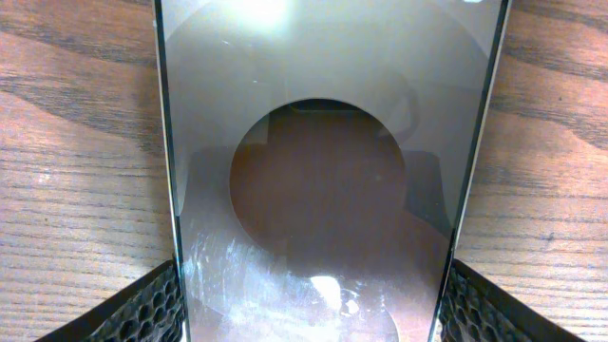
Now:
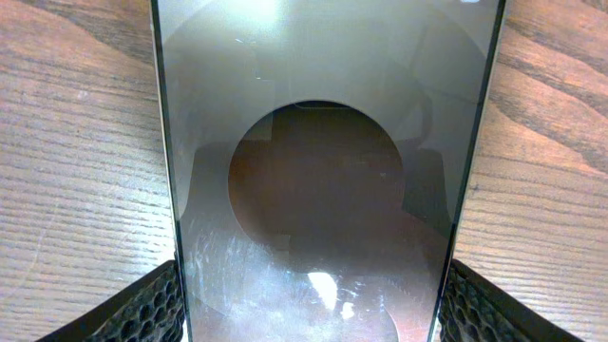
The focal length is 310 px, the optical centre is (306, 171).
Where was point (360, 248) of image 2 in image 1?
moved
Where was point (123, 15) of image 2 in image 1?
[75, 81]
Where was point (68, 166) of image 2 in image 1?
[42, 259]
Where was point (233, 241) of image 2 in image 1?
moved
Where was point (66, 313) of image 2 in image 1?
out of view
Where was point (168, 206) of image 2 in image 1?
hidden
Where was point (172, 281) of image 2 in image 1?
on the gripper
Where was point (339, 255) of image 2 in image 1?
moved
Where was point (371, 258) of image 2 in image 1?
moved
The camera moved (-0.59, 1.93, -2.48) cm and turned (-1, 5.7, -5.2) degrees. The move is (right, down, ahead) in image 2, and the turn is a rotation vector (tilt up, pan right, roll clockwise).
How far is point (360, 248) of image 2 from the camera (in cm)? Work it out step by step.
In image 1: it moved, so can't triangulate
Depth by eye: about 8.3 cm
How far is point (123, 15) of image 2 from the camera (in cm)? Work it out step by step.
In image 1: (75, 81)
Lens distortion: small
Without the rotation = (75, 81) rotated by (1, -5.7, 5.2) degrees = (32, 43)
Parallax in x = 32 - 123 = -91 px
Pixels from centre = 32 - 306 = -274 px
Depth = (focal length * move right - pixels from centre * move ahead) / parallax = (310 * (-0.59) - (-274) * (-2.48)) / (-91) = (-182.9 - 679.52) / (-91) = -862.42 / (-91) = 9.5 cm
